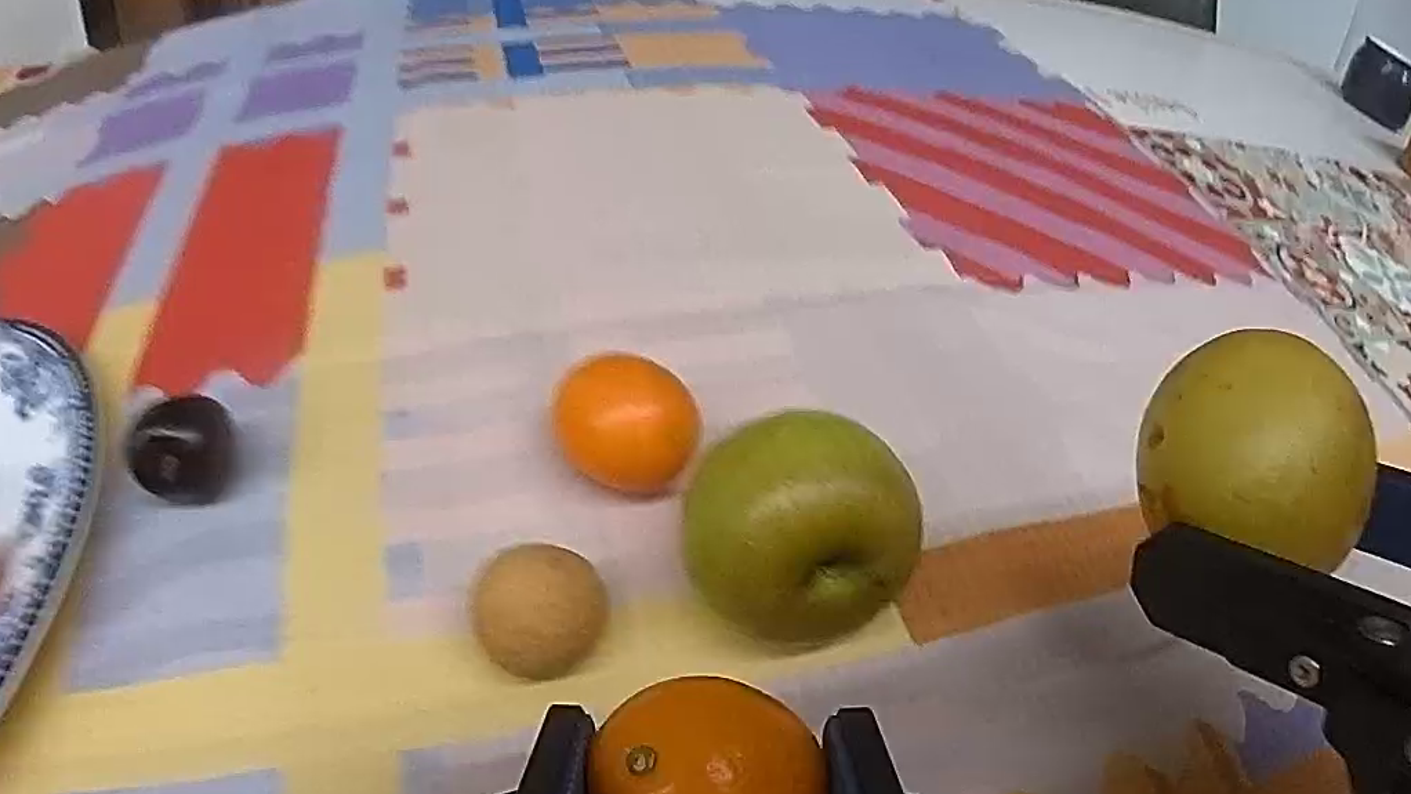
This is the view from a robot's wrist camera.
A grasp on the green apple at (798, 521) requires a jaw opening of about 5 cm.
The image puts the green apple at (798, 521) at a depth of 16 cm.
